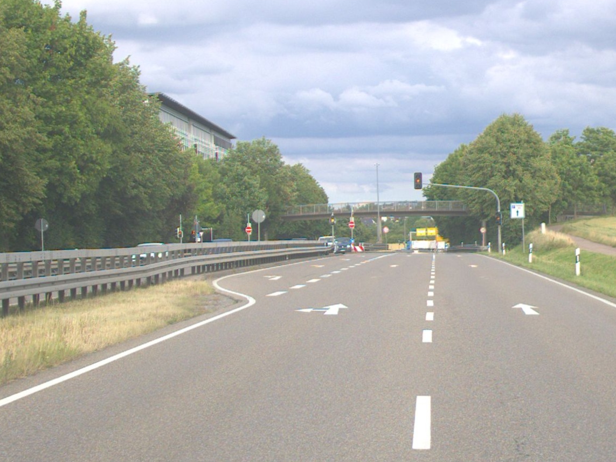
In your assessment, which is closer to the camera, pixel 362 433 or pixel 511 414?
pixel 362 433

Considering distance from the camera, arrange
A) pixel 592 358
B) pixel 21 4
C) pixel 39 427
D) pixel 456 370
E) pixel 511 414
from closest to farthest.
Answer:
pixel 39 427, pixel 511 414, pixel 456 370, pixel 592 358, pixel 21 4

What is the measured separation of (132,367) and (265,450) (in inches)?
295

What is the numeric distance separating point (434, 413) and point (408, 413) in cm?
21

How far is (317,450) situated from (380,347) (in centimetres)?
1041

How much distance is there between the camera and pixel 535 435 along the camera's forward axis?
44.1ft

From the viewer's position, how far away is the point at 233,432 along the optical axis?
539 inches

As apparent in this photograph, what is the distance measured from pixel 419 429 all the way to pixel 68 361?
716 centimetres

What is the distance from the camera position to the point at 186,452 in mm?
12451

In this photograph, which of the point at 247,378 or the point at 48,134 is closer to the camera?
the point at 247,378

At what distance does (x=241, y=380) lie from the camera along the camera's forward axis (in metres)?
18.2

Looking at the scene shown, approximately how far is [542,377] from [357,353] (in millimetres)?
3712

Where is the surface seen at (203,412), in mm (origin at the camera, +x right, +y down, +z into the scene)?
(-847, 1471, 15117)

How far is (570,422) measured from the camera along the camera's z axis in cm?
1431

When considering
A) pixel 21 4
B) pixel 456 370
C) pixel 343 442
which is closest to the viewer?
pixel 343 442

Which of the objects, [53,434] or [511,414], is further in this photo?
[511,414]

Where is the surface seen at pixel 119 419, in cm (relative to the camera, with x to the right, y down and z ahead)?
(-148, 147, 1455)

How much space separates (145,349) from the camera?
2257cm

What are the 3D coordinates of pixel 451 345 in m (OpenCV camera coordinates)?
(1.83, 1.45, 23.45)

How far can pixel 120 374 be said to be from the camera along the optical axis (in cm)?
1895

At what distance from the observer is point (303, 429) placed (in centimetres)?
1380

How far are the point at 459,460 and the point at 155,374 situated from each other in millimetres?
7369

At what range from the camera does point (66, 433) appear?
13550 mm
